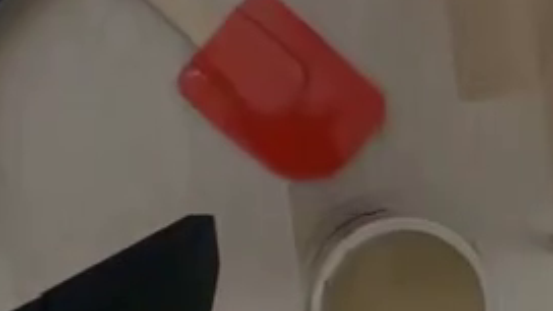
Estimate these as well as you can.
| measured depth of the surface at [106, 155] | 32.4 centimetres |
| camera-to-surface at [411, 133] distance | 32.0 centimetres |
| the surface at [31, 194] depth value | 32.5 centimetres |
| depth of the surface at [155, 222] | 32.4 centimetres |
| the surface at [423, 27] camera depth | 32.0 centimetres |
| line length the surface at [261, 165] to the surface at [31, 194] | 10.7 centimetres |
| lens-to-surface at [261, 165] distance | 32.2 centimetres |
